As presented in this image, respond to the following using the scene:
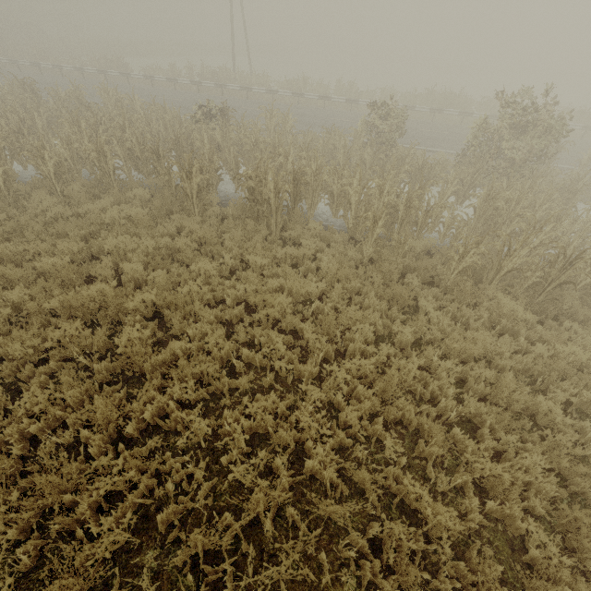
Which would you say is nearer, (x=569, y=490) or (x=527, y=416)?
(x=569, y=490)

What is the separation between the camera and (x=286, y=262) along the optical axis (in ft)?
24.9

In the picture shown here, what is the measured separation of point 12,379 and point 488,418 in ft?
25.8

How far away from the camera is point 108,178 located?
32.0ft

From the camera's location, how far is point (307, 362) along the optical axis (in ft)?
18.0

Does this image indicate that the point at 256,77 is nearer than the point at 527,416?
No

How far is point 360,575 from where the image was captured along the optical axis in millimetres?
3479

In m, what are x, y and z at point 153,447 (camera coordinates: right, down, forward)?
(-2.07, 2.22, 4.31)

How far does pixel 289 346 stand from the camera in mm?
5887

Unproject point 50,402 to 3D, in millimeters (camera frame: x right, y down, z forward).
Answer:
(-3646, 1586, 4395)

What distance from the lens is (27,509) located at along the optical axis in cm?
364

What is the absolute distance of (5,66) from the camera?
2650 centimetres

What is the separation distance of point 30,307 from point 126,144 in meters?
7.66

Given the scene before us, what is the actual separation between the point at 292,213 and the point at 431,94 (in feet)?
68.9

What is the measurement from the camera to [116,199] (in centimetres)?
930

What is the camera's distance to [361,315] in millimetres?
6039

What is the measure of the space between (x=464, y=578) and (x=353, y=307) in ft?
13.6

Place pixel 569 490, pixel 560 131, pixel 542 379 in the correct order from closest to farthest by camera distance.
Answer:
pixel 569 490, pixel 542 379, pixel 560 131

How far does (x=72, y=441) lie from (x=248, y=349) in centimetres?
297

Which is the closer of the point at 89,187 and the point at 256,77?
the point at 89,187

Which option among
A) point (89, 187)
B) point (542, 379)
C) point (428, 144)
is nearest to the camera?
point (542, 379)
